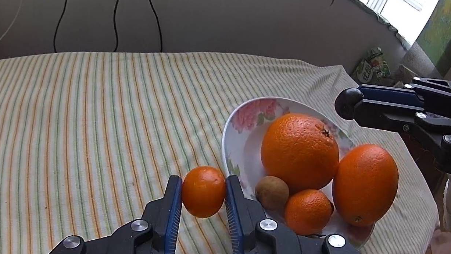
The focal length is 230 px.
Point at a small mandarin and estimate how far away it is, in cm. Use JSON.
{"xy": [203, 191], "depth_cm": 11.1}
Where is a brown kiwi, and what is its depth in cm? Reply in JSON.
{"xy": [271, 192], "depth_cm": 15.8}
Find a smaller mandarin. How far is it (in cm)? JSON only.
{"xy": [308, 211], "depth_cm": 13.9}
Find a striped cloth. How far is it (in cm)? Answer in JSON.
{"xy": [68, 115], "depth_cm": 19.0}
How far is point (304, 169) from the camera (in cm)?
16.1
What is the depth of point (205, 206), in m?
0.110
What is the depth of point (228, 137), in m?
0.186
